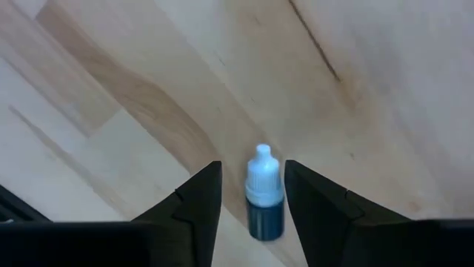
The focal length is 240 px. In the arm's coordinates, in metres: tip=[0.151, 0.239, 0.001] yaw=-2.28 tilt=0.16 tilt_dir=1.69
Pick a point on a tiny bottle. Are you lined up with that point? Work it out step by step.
Tiny bottle: at (264, 199)
Going straight down, the gripper lands at: (259, 173)
Offset right in the image ≈ 0.003 m
Offset up in the image ≈ -0.012 m
Image right, in the arm's axes = (cos(yaw), sin(yaw)) = (cos(-2.28), sin(-2.28)) = (-0.651, -0.759)
Image up, in the arm's axes = (-sin(yaw), cos(yaw)) = (0.759, -0.651)
Move = offset right × image right + offset up × image up = 0.003 × (-0.651, -0.759) + (-0.012) × (0.759, -0.651) = (-0.011, 0.006) m
Goal = tip + move = (0.151, 0.239) + (-0.011, 0.006) = (0.140, 0.245) m
Length of the move = √((-0.011)² + 0.006²) = 0.013 m
Lined up (within 0.02 m)? 0.013 < 0.02, so yes
